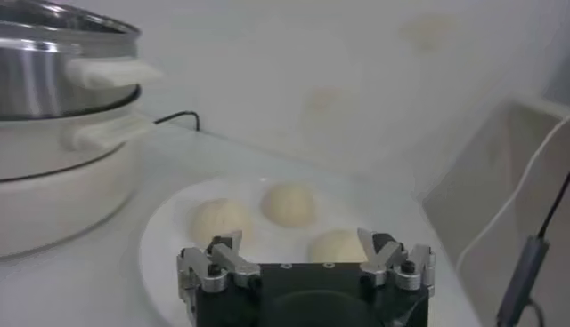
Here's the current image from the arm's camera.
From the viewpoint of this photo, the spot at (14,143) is 247 mm away.
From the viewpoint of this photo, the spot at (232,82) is 592 mm away.
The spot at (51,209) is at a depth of 289 mm.
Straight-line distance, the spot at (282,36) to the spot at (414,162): 353 mm.
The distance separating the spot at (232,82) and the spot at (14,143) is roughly 396 mm.
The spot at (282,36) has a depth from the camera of 539 mm.
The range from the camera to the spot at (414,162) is 587 mm.
